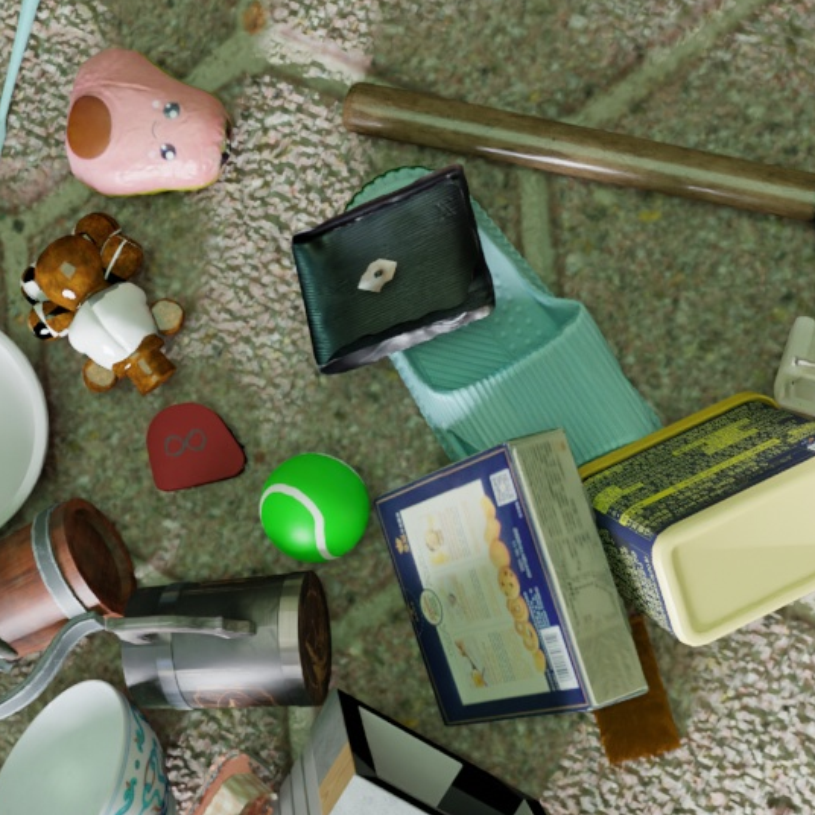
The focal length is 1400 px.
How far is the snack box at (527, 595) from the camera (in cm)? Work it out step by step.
Endpoints: (473, 454), (559, 713)
Real size ≈ 15.0 cm
Size in pixels = √((559 − 473)² + (713 − 454)²) = 273 px
Depth = focal length × real size / size in pixels = 1400 × 15.0 / 273 = 76.9 cm
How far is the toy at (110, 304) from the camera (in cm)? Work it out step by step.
Endpoints: (46, 246), (173, 374)
Real size ≈ 11.1 cm
Size in pixels = √((173 − 46)² + (374 − 246)²) = 180 px
Depth = focal length × real size / size in pixels = 1400 × 11.1 / 180 = 86.3 cm
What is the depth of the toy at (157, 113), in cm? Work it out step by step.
Endpoints: (66, 121), (229, 121)
Real size ≈ 9.9 cm
Size in pixels = 229 − 66 = 163 px
Depth = focal length × real size / size in pixels = 1400 × 9.9 / 163 = 85.0 cm
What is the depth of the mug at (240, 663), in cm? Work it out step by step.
Endpoints: (121, 646), (331, 640)
Real size ≈ 12.2 cm
Size in pixels = √((331 − 121)² + (646 − 640)²) = 210 px
Depth = focal length × real size / size in pixels = 1400 × 12.2 / 210 = 81.3 cm
